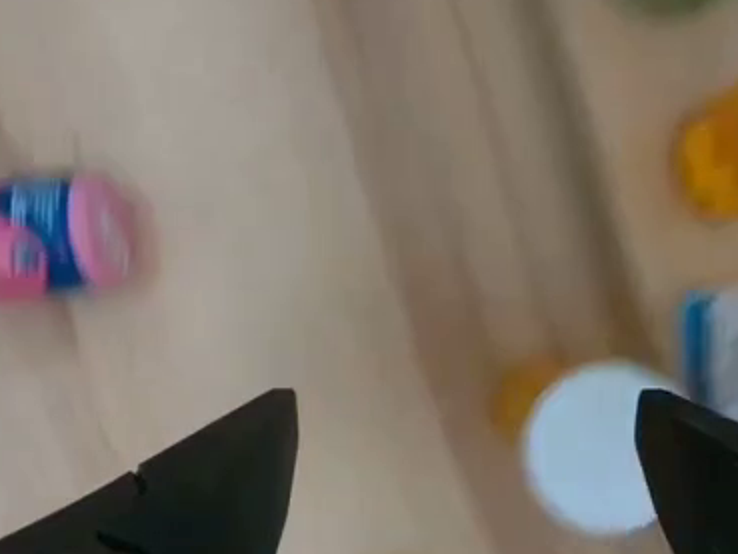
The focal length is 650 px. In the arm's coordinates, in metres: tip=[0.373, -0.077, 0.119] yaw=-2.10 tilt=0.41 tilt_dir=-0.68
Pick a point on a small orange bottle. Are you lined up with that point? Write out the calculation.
Small orange bottle: at (591, 447)
Going straight down, the gripper lands at: (422, 368)
Gap right in the image ~ 0.039 m
Gap up in the image ~ -0.018 m
Image right, in the arm's axes = (cos(yaw), sin(yaw)) = (cos(-2.10), sin(-2.10)) = (-0.505, -0.863)
Image up, in the arm's axes = (-sin(yaw), cos(yaw)) = (0.863, -0.505)
Move = gap right * image right + gap up * image up = 0.039 * (-0.505, -0.863) + (-0.018) * (0.863, -0.505) = (-0.035, -0.025) m
Goal = tip + move = (0.373, -0.077) + (-0.035, -0.025) = (0.338, -0.102) m
Distance to move = sqrt((-0.035)**2 + (-0.025)**2) = 0.043 m
Lined up (within 0.02 m)? 0.043 >= 0.02, so no
